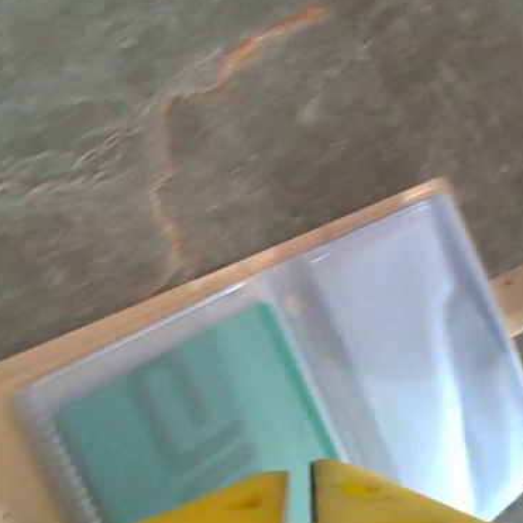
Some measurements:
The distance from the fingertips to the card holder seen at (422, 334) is nine centimetres.
